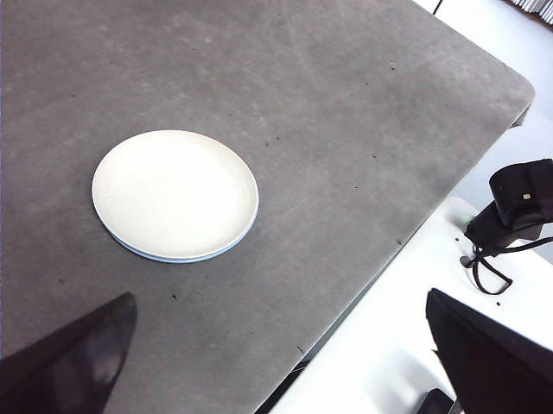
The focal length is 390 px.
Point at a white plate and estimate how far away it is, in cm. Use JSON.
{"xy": [174, 194], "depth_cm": 52.4}
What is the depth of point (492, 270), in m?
0.571
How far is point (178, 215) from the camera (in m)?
0.511
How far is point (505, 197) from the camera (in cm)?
50.7
